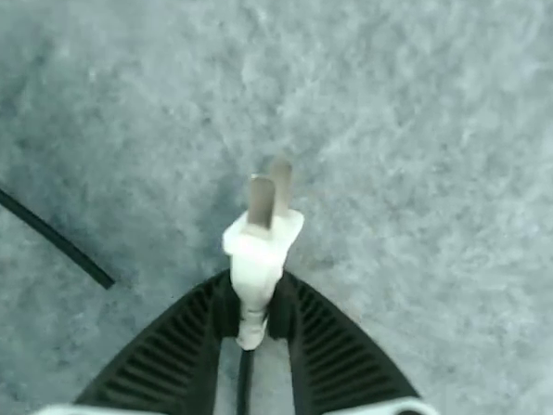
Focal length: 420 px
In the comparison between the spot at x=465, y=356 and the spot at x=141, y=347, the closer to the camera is the spot at x=141, y=347.
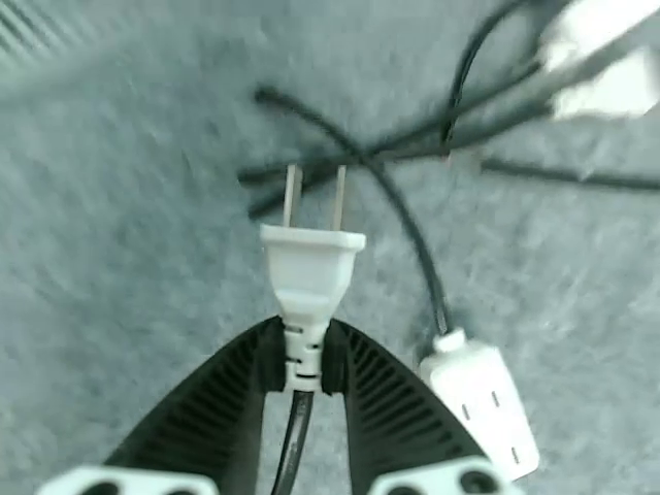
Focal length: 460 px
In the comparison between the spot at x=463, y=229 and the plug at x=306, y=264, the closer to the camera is the plug at x=306, y=264.
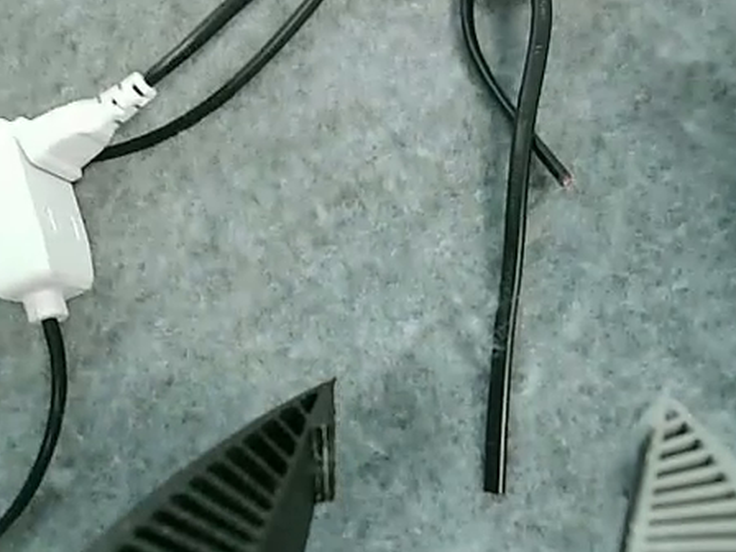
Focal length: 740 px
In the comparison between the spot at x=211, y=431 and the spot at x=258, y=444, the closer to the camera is the spot at x=258, y=444.
